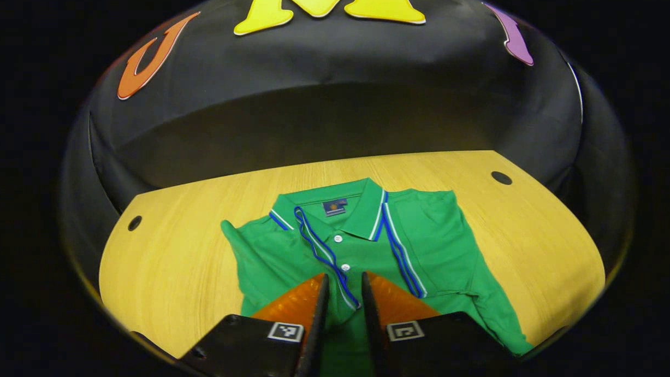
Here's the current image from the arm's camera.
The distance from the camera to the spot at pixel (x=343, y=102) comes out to 22.0 cm.
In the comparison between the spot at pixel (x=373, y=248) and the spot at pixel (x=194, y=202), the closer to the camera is the spot at pixel (x=373, y=248).
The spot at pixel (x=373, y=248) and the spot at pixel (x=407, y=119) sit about 23.3 cm from each other.
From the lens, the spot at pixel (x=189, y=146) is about 21.3 cm away.
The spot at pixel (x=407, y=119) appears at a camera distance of 25.2 cm.
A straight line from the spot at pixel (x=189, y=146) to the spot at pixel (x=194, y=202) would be 11.0 cm long.
